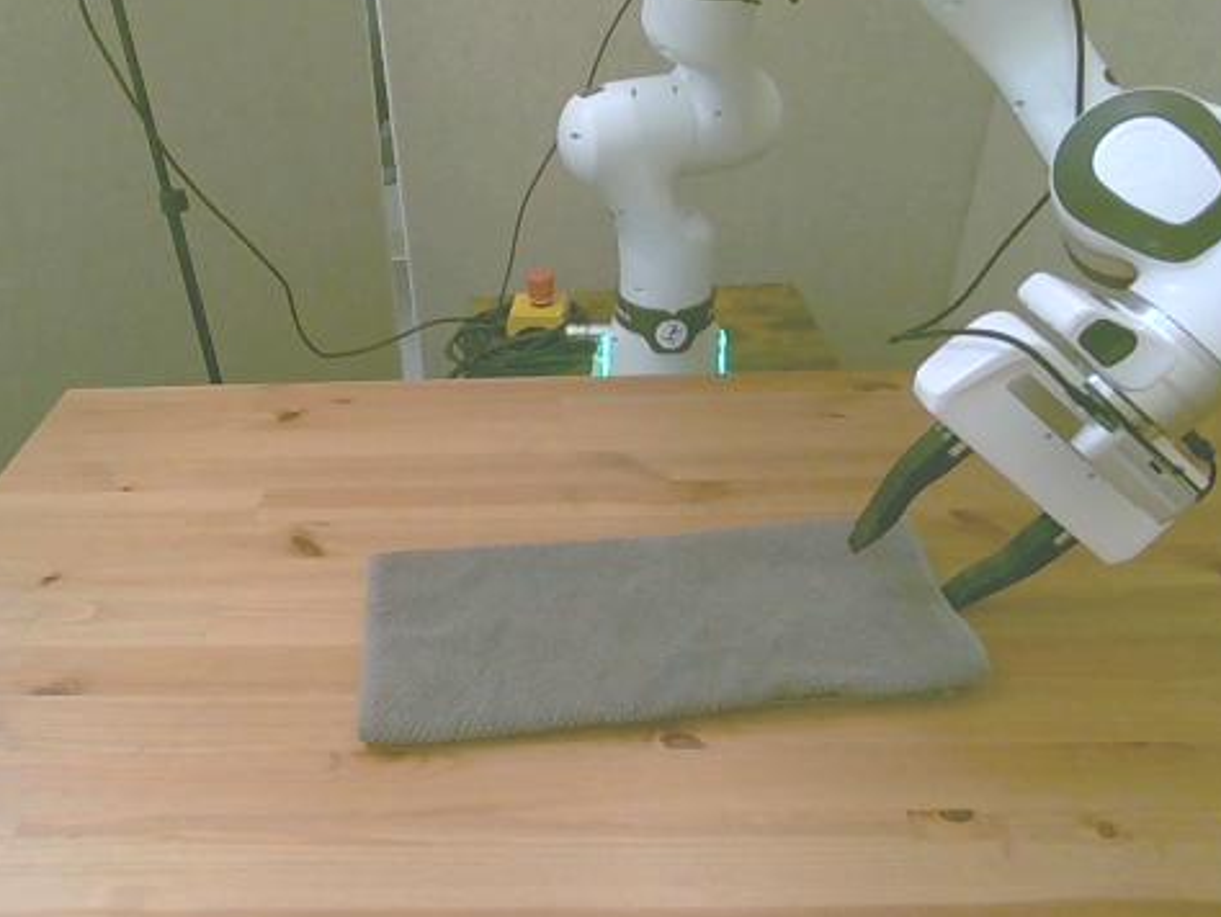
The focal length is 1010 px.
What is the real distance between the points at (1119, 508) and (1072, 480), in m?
0.040
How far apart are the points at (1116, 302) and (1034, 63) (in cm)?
21.5
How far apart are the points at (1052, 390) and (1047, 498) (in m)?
0.075
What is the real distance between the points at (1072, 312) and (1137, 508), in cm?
15.8
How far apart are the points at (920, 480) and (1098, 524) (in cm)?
11.9
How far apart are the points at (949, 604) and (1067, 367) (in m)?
0.186
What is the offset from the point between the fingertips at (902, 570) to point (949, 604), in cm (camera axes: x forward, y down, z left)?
0.5, 2.3, -3.3
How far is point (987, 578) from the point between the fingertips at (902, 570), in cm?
5.4
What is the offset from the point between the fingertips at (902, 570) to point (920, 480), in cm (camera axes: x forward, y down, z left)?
-4.6, -6.2, 0.7
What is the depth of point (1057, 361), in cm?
57.9
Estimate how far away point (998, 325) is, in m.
0.591
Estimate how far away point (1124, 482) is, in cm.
62.9
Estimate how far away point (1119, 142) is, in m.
0.578
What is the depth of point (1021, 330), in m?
0.576
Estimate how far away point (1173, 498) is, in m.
0.631
